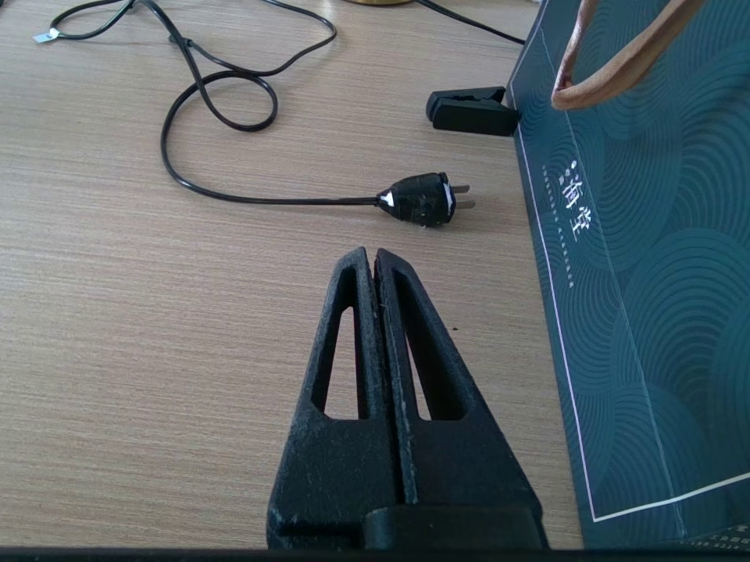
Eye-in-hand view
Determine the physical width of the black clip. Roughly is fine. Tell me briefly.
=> It measures about 1 inch.
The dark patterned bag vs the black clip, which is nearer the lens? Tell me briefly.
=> The dark patterned bag, by the look of it.
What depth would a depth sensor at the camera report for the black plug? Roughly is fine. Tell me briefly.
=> I'd say 10 inches.
